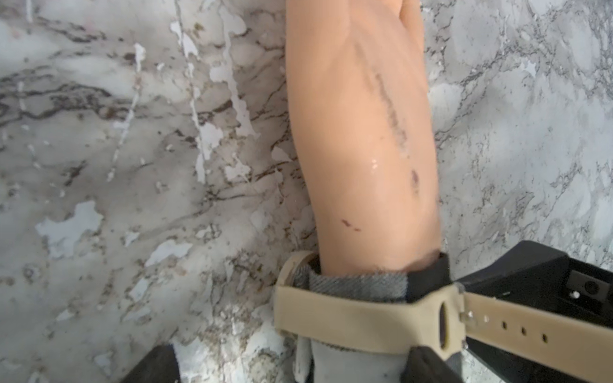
distance between the spot at pixel (x=33, y=150) and the watch near (x=361, y=322) (mm): 104
depth of the watch near (x=361, y=322) (mm): 98
distance camera to the spot at pixel (x=319, y=322) (mm): 103
the spot at pixel (x=419, y=187) or the spot at pixel (x=547, y=41) in front: spot at pixel (x=419, y=187)
depth of the spot at pixel (x=466, y=314) (mm): 113
